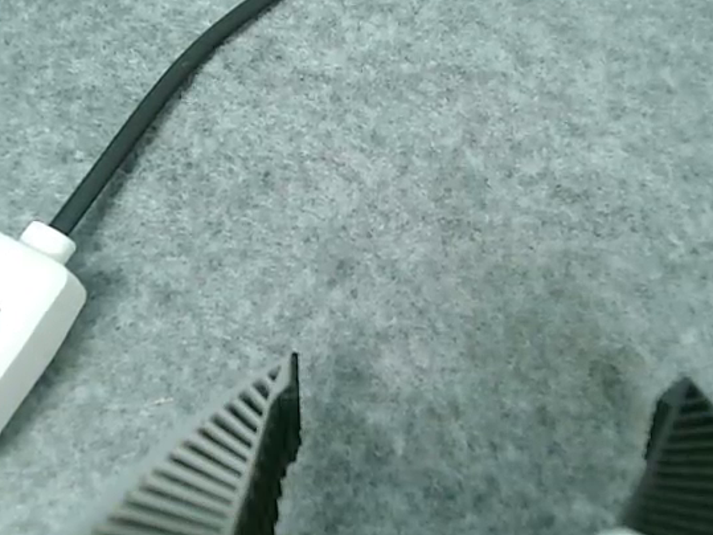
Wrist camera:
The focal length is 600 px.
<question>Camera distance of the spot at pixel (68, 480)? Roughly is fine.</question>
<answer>It's roughly 14 centimetres from the lens.</answer>
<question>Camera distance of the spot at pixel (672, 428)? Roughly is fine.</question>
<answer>It's roughly 10 centimetres from the lens.</answer>
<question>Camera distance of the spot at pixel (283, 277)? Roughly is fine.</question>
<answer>It's roughly 16 centimetres from the lens.</answer>
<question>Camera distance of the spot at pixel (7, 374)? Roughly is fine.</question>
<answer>It's roughly 13 centimetres from the lens.</answer>
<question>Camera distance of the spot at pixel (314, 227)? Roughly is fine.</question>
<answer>It's roughly 17 centimetres from the lens.</answer>
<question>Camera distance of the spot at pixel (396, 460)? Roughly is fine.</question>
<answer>It's roughly 15 centimetres from the lens.</answer>
